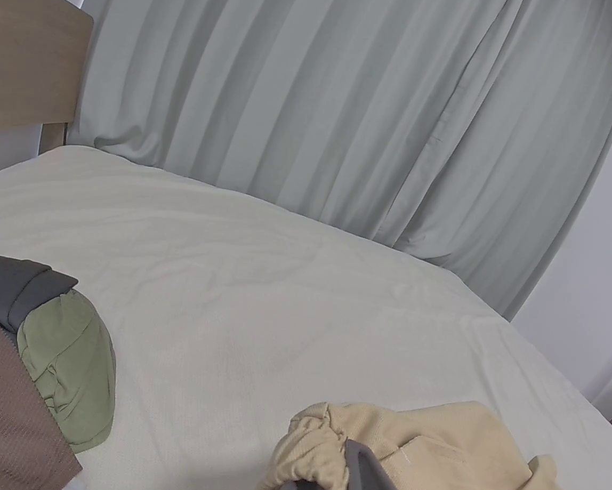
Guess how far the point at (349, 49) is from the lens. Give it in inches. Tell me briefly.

Seen from the camera, the point at (349, 49) lies at a depth of 38.6 in.

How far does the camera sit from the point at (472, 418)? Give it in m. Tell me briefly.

The point at (472, 418) has a depth from the camera of 0.204 m.

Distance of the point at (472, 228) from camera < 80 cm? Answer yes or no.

no

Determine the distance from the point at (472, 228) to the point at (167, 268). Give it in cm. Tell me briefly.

Taking depth into account, the point at (472, 228) and the point at (167, 268) are 148.8 cm apart.

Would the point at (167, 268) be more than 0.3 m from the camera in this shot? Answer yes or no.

yes

